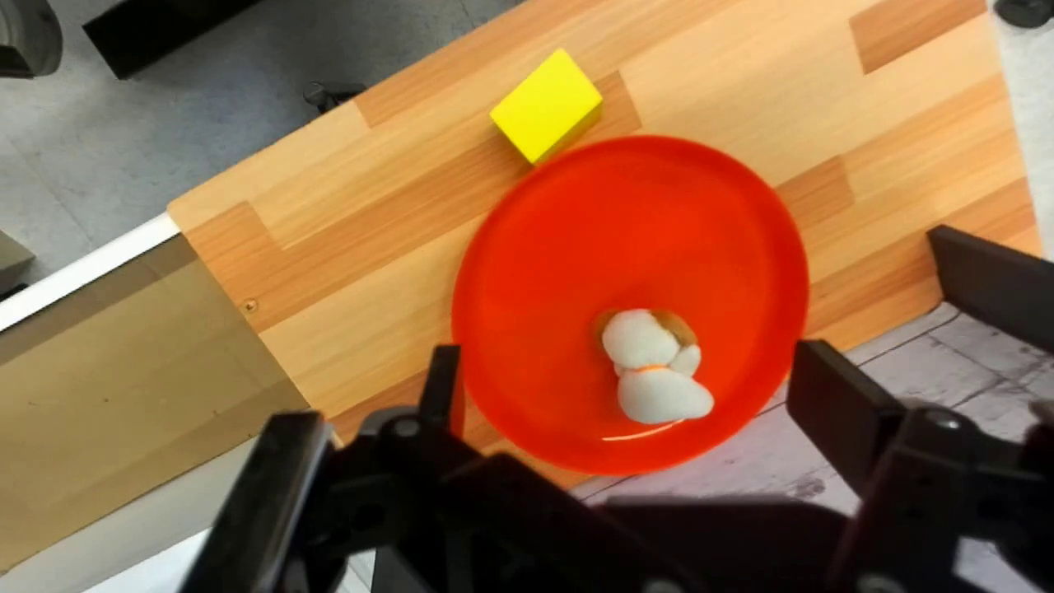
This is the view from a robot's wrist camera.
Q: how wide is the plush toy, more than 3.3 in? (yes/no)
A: no
